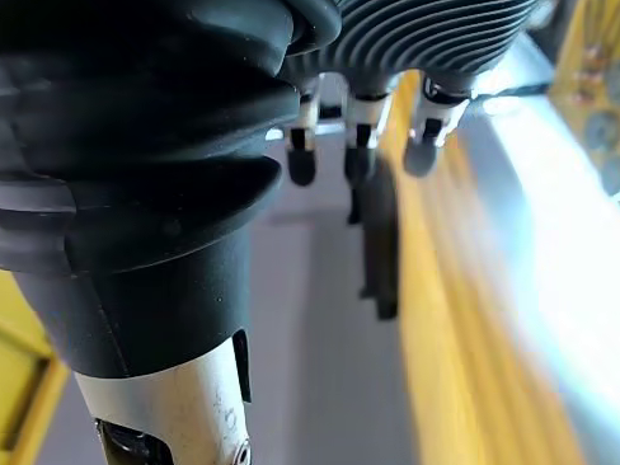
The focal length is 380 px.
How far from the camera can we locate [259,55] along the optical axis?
0.055 meters

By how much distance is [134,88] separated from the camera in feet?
0.160

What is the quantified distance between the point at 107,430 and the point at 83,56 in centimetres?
7.6

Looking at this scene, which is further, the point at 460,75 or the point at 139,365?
the point at 460,75

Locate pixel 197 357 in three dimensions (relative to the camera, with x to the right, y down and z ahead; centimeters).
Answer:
(-2.3, 2.5, 7.8)

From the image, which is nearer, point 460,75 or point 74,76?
point 74,76

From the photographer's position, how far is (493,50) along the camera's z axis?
0.323 ft

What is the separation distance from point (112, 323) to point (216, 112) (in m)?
0.042

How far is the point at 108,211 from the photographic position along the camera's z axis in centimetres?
5.7

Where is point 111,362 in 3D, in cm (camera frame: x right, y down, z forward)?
(-3.7, 2.4, 7.2)

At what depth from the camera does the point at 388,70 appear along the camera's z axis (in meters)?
0.103

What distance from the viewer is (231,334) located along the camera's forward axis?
0.084 metres

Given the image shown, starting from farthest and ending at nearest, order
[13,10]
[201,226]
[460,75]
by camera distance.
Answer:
[460,75] > [201,226] > [13,10]

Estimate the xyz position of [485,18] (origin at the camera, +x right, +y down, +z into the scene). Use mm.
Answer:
(39, -48, 85)

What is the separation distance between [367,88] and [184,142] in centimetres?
8.2

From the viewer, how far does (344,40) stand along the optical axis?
0.090 m

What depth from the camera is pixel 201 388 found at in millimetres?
83

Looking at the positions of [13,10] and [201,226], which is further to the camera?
[201,226]

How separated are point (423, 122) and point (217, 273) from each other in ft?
0.395

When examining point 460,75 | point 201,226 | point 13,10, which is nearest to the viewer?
point 13,10

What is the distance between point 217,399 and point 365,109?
11.6 cm

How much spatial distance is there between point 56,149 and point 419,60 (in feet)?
0.280

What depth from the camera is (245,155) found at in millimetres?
68
